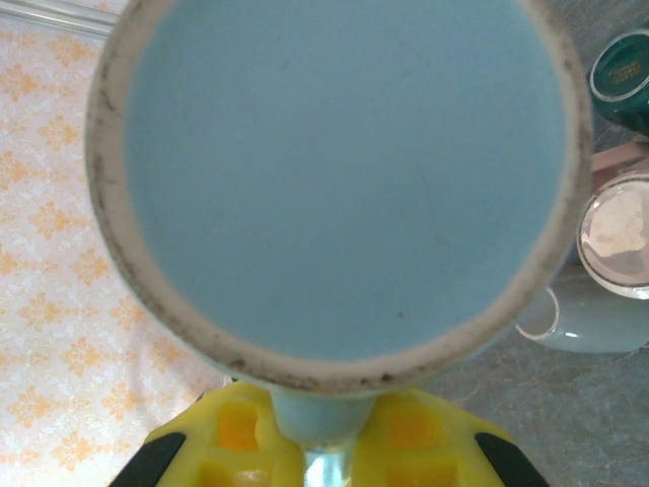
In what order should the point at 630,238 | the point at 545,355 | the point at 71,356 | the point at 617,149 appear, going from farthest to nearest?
the point at 71,356
the point at 545,355
the point at 617,149
the point at 630,238

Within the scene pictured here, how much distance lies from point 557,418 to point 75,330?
0.677 metres

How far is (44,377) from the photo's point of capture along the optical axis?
60.0 centimetres

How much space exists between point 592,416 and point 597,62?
328 mm

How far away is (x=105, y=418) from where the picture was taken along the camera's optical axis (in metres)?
0.624

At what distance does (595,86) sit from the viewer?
0.953ft

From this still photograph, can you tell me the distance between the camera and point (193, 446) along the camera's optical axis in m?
0.059

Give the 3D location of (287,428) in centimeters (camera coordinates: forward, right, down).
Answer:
(6.2, -0.6, 2.9)

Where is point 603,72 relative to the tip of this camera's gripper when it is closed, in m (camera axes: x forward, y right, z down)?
(0.193, 0.200, -0.157)

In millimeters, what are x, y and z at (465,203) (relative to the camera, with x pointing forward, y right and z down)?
(50, 17, -5)

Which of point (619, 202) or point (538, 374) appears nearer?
point (619, 202)

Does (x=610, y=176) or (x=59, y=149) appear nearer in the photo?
(x=610, y=176)

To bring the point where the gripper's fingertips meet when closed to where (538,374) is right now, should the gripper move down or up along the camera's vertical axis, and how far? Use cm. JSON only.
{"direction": "down", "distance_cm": 11.9}

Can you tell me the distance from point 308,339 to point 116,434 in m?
0.734

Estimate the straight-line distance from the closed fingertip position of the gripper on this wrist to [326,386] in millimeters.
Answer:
51

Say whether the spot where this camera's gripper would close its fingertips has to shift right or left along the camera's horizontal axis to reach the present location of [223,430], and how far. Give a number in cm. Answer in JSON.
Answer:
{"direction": "left", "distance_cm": 1.8}

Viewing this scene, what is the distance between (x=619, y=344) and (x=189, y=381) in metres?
0.612

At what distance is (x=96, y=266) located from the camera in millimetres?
637

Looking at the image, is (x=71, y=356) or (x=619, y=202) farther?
(x=71, y=356)

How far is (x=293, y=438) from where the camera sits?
62 millimetres

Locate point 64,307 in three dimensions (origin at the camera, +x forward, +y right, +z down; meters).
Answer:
(0.616, -0.415, 0.106)

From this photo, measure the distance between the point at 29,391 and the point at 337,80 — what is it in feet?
2.452

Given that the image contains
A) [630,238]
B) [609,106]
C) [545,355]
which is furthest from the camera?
[545,355]

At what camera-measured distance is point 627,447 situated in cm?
35.9

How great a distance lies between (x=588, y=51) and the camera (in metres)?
0.417

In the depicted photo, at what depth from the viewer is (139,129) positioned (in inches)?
1.93

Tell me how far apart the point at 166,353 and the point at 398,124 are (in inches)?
27.79
